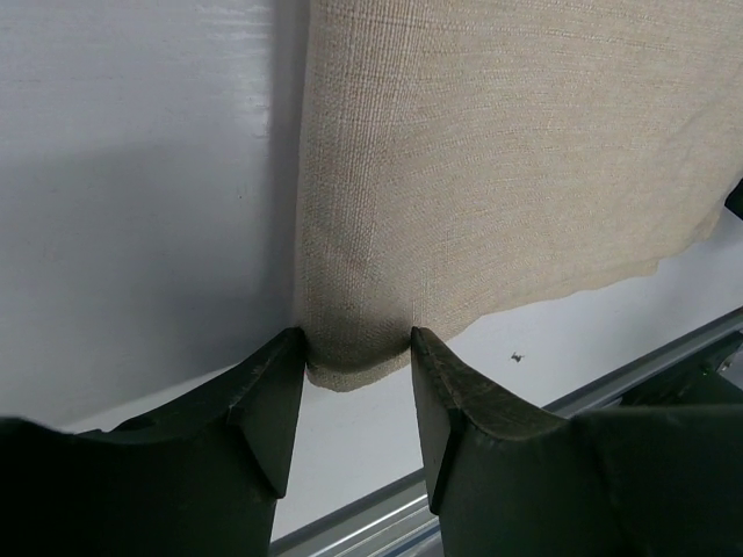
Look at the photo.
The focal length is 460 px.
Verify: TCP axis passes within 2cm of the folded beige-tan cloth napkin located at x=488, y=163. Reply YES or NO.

NO.

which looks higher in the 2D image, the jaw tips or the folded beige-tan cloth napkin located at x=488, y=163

The folded beige-tan cloth napkin located at x=488, y=163.

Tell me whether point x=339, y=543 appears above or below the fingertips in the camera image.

Below.

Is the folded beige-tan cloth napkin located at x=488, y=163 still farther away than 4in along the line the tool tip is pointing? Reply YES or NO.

NO.

